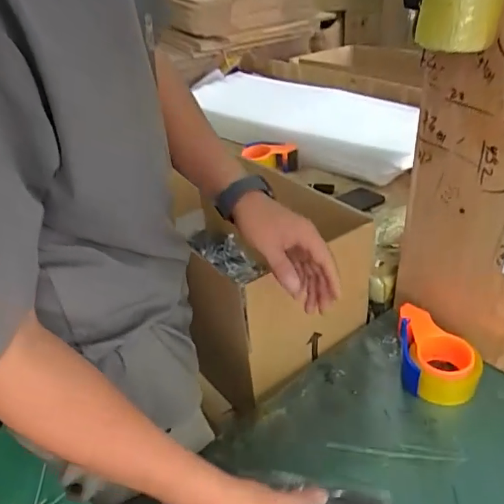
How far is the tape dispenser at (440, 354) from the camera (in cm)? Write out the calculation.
Opposite edges: (427, 311), (427, 402)
True size ≈ 14.2 cm
Apparent size = 402 − 311 = 91 px
Focal length ≈ 480 px
Distance = focal length × true size / apparent size = 480 × 14.2 / 91 = 74.9 cm
